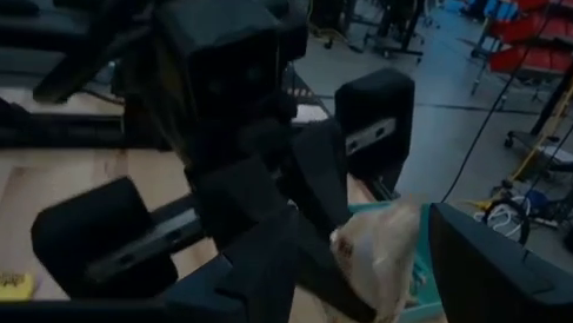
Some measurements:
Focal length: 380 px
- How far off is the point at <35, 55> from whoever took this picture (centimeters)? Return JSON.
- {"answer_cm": 82.6}
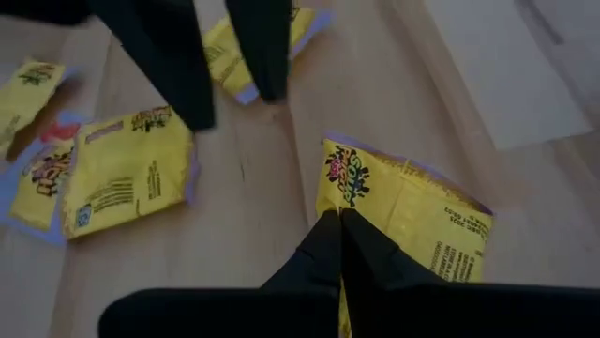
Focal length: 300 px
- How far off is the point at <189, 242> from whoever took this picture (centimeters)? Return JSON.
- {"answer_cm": 15.5}
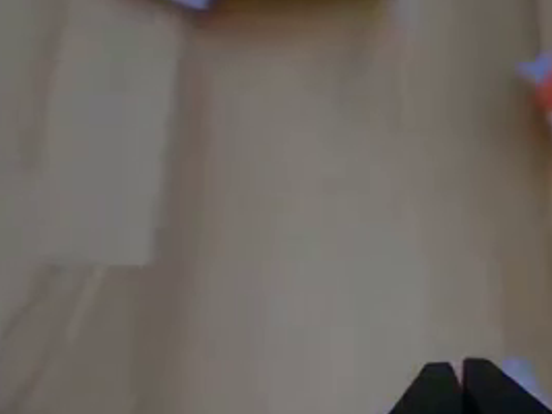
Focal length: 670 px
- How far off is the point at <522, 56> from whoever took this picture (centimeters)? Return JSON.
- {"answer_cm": 25.1}
